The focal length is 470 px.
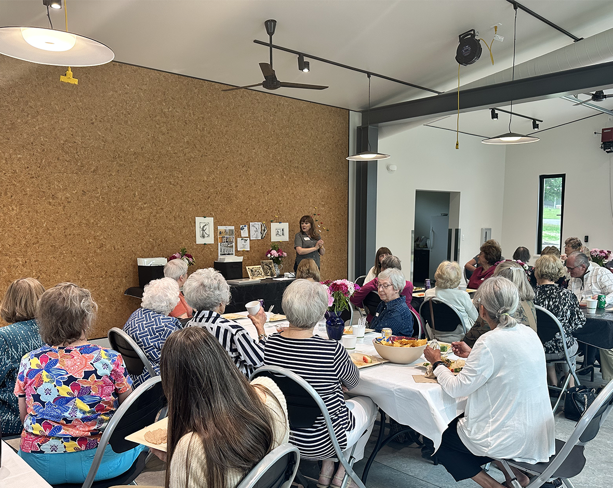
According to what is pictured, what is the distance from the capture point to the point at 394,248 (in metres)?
9.03

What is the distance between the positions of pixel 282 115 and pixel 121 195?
8.98 feet

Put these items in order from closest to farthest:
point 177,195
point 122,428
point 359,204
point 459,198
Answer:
point 122,428 → point 177,195 → point 359,204 → point 459,198

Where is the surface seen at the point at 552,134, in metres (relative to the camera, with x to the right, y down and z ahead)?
(5.19, -2.31, 10.02)

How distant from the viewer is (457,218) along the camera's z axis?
10.2 meters

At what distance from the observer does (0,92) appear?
4.66 metres

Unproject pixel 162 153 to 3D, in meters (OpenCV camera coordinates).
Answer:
(-1.76, -1.11, 5.82)

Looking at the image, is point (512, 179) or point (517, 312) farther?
point (512, 179)

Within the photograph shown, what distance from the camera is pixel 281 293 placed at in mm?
6375

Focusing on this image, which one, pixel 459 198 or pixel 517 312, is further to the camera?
pixel 459 198

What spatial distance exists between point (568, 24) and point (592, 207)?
16.4ft

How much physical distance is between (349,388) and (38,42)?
95.0 inches

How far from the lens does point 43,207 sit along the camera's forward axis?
4961 mm

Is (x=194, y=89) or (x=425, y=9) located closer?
(x=425, y=9)

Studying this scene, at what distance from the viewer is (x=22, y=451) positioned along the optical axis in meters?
1.84

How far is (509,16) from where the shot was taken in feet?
17.4

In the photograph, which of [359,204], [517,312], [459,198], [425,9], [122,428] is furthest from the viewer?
[459,198]

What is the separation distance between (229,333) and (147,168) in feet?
12.8

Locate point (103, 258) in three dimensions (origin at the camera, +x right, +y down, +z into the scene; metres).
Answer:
(-2.30, 0.17, 5.39)

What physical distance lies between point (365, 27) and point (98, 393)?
4734mm

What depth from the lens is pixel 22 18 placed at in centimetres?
423

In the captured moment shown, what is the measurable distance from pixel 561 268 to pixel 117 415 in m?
3.57

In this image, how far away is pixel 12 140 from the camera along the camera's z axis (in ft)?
15.6
